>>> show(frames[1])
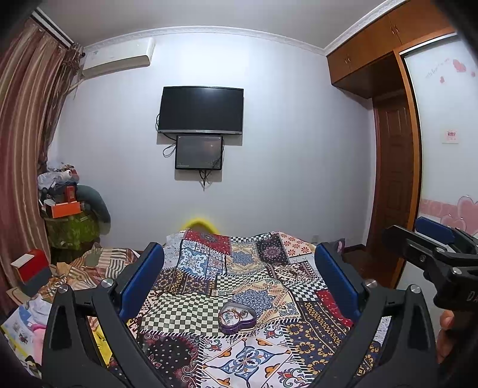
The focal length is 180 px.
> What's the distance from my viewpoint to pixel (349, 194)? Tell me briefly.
The distance between the lens and pixel (349, 194) is 1.86 meters.
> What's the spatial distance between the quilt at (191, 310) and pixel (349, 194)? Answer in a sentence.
The Euclidean distance from the quilt at (191, 310) to pixel (349, 194) measures 2.03 meters.
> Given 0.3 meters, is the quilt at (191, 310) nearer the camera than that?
No.
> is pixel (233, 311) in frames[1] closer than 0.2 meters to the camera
No.
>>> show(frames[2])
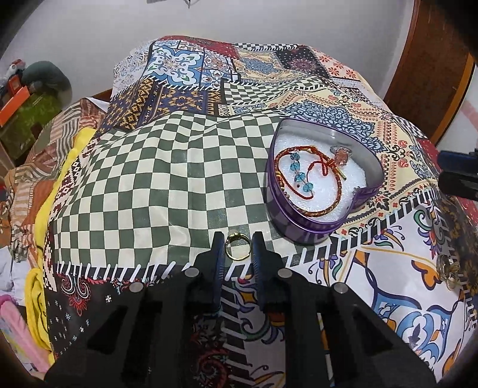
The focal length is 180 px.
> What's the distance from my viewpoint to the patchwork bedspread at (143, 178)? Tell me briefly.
The patchwork bedspread at (143, 178) sits 0.13 meters from the camera.
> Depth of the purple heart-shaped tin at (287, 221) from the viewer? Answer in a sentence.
Seen from the camera, the purple heart-shaped tin at (287, 221) lies at a depth of 0.11 meters.
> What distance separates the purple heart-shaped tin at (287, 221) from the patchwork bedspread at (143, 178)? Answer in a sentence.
Measured in 3D, the distance from the purple heart-shaped tin at (287, 221) to the patchwork bedspread at (143, 178) is 0.11 meters.
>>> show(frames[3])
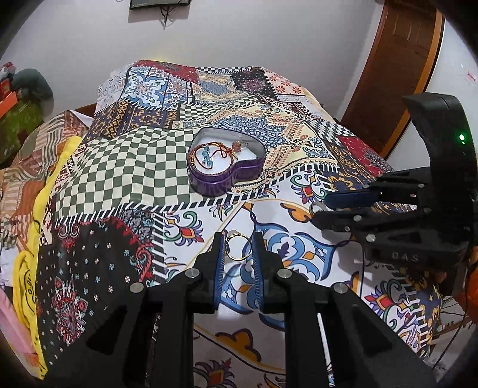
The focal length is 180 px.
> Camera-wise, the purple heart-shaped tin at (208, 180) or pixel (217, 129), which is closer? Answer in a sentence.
Depth-wise, of the purple heart-shaped tin at (208, 180) and pixel (217, 129), the nearer is the purple heart-shaped tin at (208, 180).
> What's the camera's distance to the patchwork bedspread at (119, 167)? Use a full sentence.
The camera's distance to the patchwork bedspread at (119, 167) comes out to 0.20 meters.
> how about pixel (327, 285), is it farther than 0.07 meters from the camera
Yes.
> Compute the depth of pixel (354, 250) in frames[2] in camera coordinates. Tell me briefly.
The scene depth at pixel (354, 250) in frames[2] is 0.11 meters.
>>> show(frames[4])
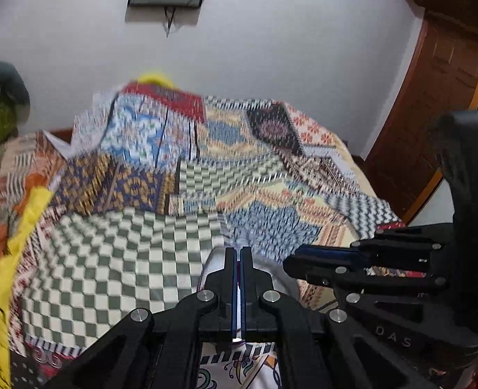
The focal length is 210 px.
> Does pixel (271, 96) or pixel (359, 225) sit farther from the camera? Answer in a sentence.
Of pixel (271, 96) and pixel (359, 225), the more distant from the viewpoint is pixel (271, 96).
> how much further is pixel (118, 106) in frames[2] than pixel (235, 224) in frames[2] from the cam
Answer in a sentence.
Pixel (118, 106) in frames[2] sits deeper in the scene than pixel (235, 224) in frames[2], by 0.13 meters.
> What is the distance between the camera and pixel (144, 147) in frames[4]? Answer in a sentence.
The photo places pixel (144, 147) in frames[4] at a depth of 0.38 meters.
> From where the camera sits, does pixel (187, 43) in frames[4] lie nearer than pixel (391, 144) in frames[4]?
Yes.
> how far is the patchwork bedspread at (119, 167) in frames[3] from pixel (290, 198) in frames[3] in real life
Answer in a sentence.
A string stretched from pixel (290, 198) in frames[3] to the patchwork bedspread at (119, 167) in frames[3] would measure 0.21 meters.
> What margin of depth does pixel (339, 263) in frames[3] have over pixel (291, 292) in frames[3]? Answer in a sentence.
Pixel (339, 263) in frames[3] is farther from the camera than pixel (291, 292) in frames[3] by 0.06 meters.
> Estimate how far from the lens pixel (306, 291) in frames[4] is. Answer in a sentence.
Along the camera's viewing axis, pixel (306, 291) in frames[4] is 0.21 meters out.
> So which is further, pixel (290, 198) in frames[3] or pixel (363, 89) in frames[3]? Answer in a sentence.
Comparing pixel (363, 89) in frames[3] and pixel (290, 198) in frames[3], the more distant object is pixel (363, 89) in frames[3].
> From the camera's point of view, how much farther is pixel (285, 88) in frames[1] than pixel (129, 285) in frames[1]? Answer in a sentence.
The depth gap between pixel (129, 285) in frames[1] and the farther pixel (285, 88) in frames[1] is 1.52 meters.
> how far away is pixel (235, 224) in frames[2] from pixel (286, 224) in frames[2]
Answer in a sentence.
The segment joining pixel (286, 224) in frames[2] and pixel (235, 224) in frames[2] has a length of 0.03 meters.
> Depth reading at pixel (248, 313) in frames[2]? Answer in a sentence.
Along the camera's viewing axis, pixel (248, 313) in frames[2] is 0.09 meters out.
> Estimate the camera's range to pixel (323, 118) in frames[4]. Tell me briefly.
Pixel (323, 118) in frames[4] sits 1.59 meters from the camera.
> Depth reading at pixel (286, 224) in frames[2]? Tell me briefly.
Pixel (286, 224) in frames[2] is at a depth of 0.12 meters.
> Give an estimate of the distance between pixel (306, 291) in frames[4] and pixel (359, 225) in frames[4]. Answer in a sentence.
Between pixel (306, 291) in frames[4] and pixel (359, 225) in frames[4], the distance is 0.14 meters.
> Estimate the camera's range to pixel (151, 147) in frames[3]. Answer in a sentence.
In camera coordinates, pixel (151, 147) in frames[3] has a depth of 0.24 meters.
